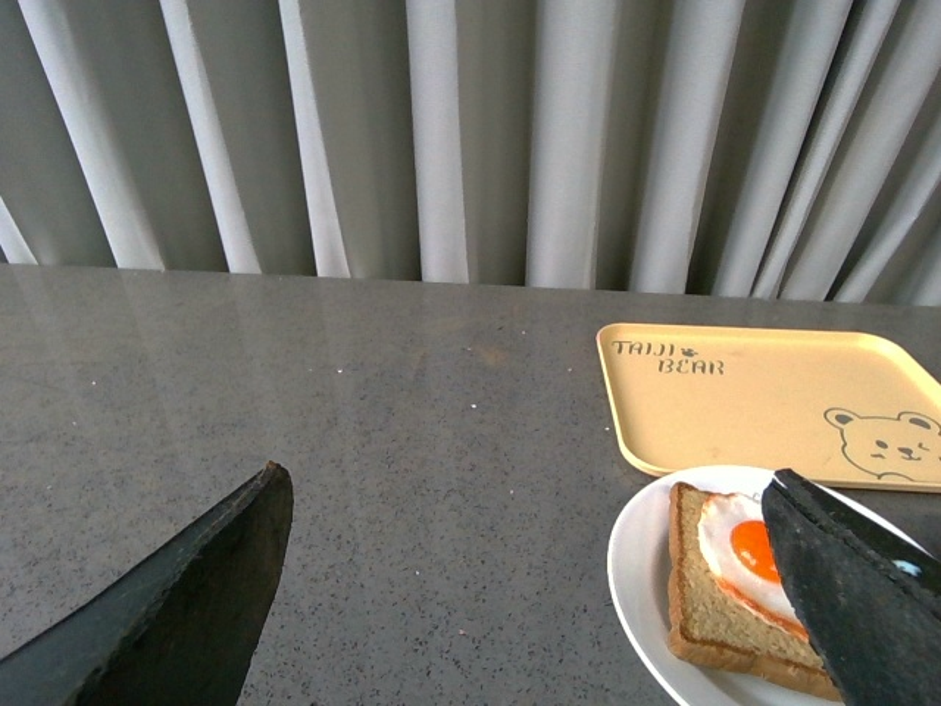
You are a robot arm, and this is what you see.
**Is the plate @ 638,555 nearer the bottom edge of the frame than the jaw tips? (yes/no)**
Yes

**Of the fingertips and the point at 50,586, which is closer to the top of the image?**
The fingertips

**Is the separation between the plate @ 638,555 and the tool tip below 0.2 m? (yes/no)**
No

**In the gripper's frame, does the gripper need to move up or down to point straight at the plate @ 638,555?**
Down

